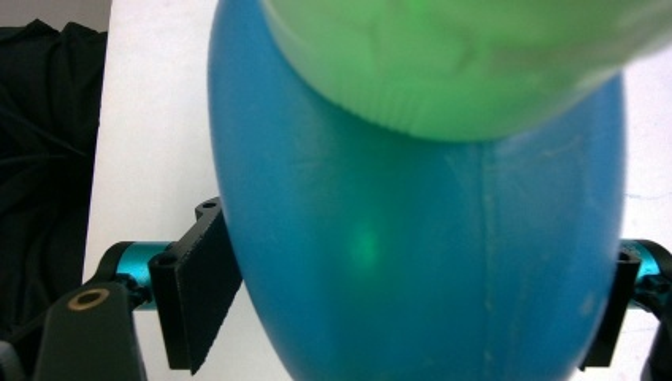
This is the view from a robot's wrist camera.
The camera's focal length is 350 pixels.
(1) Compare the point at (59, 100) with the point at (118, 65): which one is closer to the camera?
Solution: point at (118, 65)
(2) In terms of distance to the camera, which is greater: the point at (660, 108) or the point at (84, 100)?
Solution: point at (84, 100)
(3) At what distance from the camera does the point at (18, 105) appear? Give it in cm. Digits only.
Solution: 33
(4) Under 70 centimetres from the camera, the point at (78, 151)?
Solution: yes
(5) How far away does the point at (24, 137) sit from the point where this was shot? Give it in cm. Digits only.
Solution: 33
